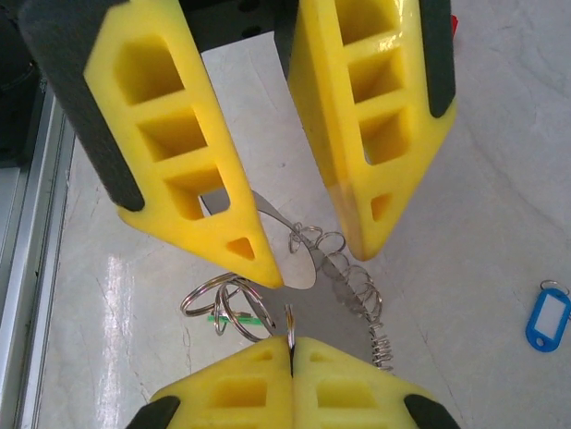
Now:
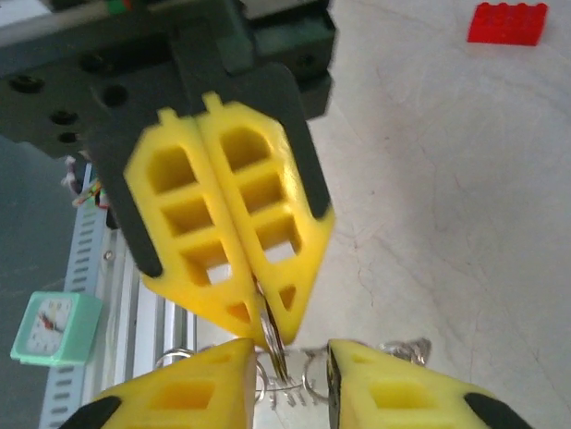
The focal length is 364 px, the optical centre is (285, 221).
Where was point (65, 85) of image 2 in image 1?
moved
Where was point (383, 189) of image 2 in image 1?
[295, 162]
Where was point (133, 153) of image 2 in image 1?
moved
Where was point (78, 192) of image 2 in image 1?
out of view
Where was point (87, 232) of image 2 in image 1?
out of view
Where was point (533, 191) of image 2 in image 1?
[434, 183]
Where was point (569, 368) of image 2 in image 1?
[452, 349]
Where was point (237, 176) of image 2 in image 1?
moved
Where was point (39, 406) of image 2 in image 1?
out of view
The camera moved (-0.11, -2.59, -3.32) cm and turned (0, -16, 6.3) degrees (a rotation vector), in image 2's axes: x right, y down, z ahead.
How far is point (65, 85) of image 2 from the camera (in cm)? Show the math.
Same point in image 1: it moved, so can't triangulate
Depth ≈ 8.9 cm
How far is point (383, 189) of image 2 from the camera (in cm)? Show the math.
Same point in image 1: (295, 162)
Lens distortion: small
Corrected for the turn = (295, 162) rotated by (0, 16, -6.3) degrees = (393, 153)
Parallax in y = 153 − 189 = -36 px
Pixels from centre = 153 − 221 = -68 px
Depth = (focal length × move down − pixels from centre × move ahead) / parallax = (364 × (-2.59) − (-68) × (-3.32)) / (-36) = (-942.76 − 225.76) / (-36) = -1168.52 / (-36) = 32.5 cm
